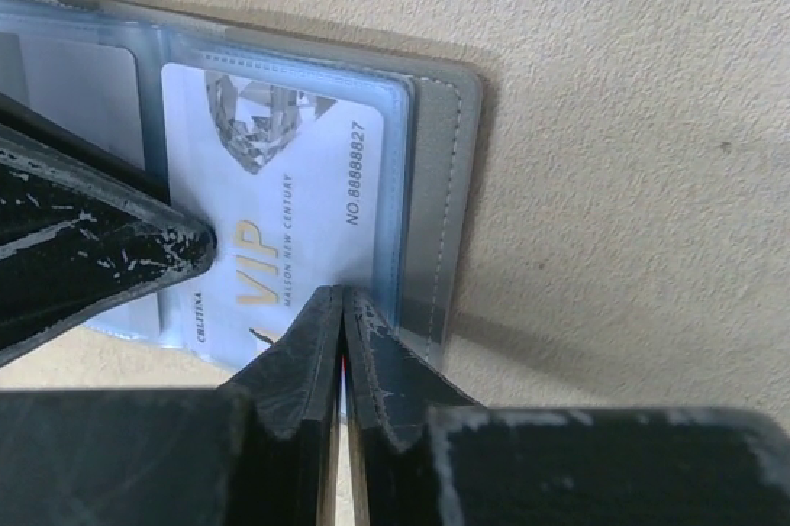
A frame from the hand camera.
How far should you strafe to line up with the card at x=274, y=148? left by 0.016m
how much further does the gripper need to advance to be level with the card at x=274, y=148 0.024m
